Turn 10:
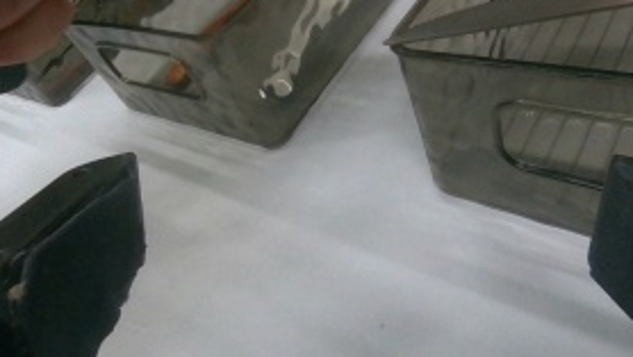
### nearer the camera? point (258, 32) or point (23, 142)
Pretty sure it's point (258, 32).

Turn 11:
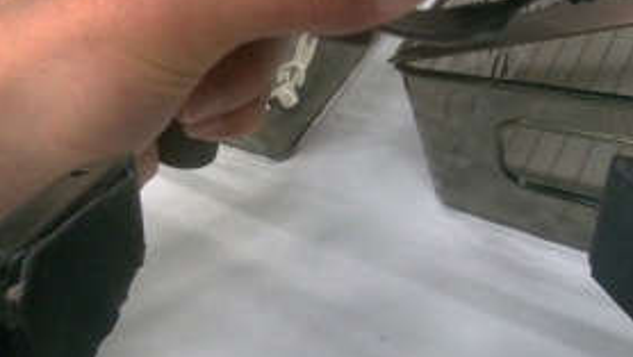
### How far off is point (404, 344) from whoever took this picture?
About 182 millimetres from the camera.

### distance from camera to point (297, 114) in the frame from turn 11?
I'd estimate 264 millimetres.

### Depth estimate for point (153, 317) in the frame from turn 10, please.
Estimated at 224 millimetres.

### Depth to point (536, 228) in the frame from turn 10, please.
The depth is 187 millimetres.

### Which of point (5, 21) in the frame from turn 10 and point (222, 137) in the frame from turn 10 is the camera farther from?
Point (222, 137) in the frame from turn 10 sits farther back.

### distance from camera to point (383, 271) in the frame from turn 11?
Its depth is about 204 millimetres.

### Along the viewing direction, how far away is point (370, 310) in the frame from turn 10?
About 190 millimetres from the camera.

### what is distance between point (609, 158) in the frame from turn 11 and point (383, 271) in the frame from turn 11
My estimate is 96 millimetres.

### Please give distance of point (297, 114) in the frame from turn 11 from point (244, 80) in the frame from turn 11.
Straight line: 132 millimetres.

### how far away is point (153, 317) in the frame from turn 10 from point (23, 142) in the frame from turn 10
225 millimetres

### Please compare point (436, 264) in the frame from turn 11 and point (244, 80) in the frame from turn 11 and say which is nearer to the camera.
Point (244, 80) in the frame from turn 11.

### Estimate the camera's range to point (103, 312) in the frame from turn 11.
Approximately 85 millimetres.

